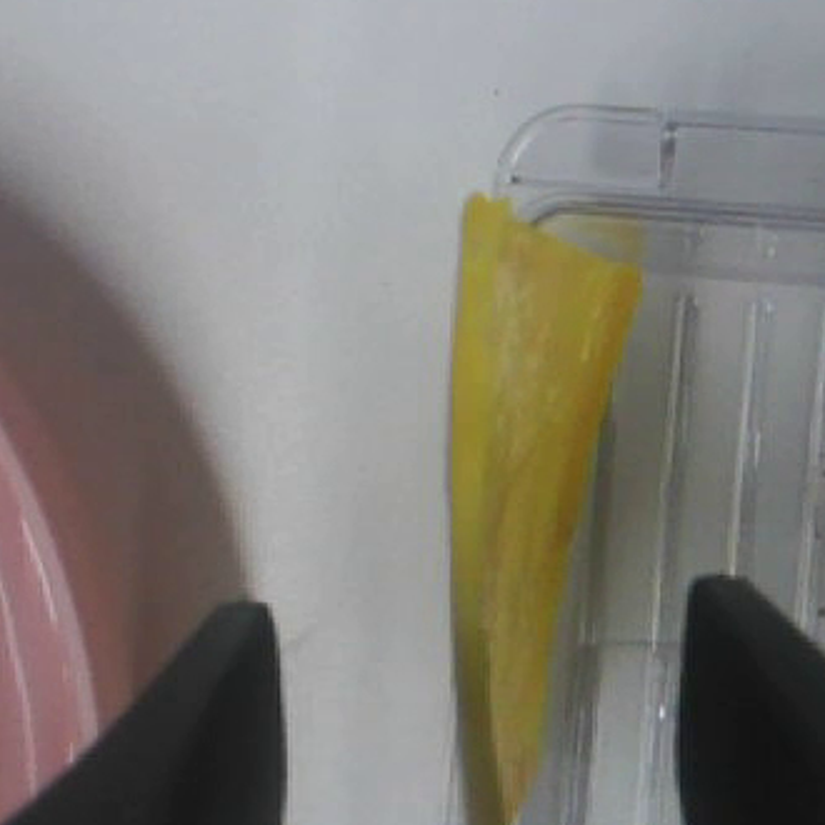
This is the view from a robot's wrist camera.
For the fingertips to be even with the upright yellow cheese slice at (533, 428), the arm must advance 3.8 cm.
